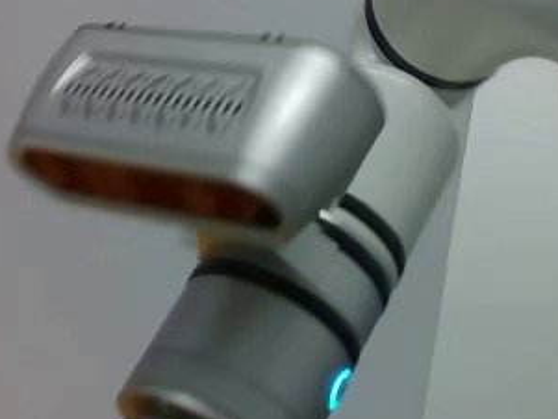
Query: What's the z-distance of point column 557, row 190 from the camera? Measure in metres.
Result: 2.705 metres
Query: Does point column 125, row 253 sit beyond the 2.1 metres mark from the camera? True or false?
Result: false
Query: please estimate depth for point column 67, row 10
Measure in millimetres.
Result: 914 millimetres
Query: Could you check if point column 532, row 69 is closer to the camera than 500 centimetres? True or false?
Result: true
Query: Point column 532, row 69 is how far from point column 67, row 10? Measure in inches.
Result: 77.1 inches
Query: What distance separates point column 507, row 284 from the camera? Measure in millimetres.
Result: 2714 millimetres
